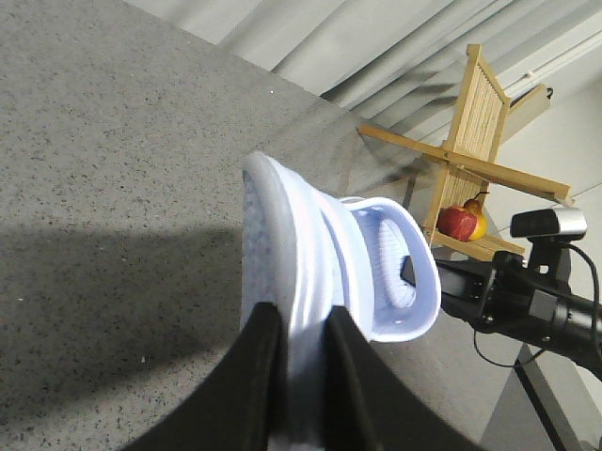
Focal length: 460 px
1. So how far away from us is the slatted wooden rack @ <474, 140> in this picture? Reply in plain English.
The z-distance from the camera to the slatted wooden rack @ <474, 140> is 108 centimeters.
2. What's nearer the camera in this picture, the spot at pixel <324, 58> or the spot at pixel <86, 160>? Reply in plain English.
In the depth comparison of the spot at pixel <324, 58> and the spot at pixel <86, 160>, the closer one is the spot at pixel <86, 160>.
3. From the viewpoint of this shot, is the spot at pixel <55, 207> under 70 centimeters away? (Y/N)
Y
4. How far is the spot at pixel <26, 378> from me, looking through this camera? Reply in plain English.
In camera coordinates, the spot at pixel <26, 378> has a depth of 25 centimeters.
